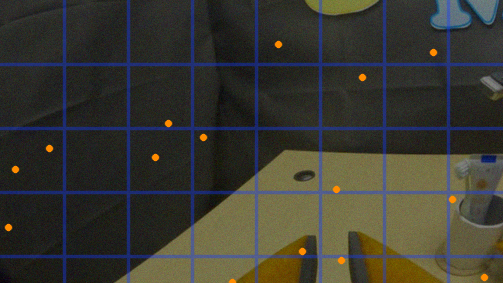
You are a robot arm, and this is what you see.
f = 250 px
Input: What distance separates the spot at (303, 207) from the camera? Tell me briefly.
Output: Approximately 57.9 cm.
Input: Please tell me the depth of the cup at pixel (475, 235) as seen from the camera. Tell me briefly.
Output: About 20.4 cm from the camera.
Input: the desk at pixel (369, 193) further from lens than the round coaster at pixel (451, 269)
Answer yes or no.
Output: Yes
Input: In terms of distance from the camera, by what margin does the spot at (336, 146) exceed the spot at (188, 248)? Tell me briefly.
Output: by 30.1 cm
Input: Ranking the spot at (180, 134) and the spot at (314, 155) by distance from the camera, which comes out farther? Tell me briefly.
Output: I think the spot at (180, 134).
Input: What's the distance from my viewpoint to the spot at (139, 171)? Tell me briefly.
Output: 89.7 cm from the camera.
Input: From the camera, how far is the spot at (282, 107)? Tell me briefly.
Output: I'd estimate 91.2 cm.
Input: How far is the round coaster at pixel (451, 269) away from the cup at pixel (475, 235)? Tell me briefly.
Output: Roughly 9.8 cm in a straight line.
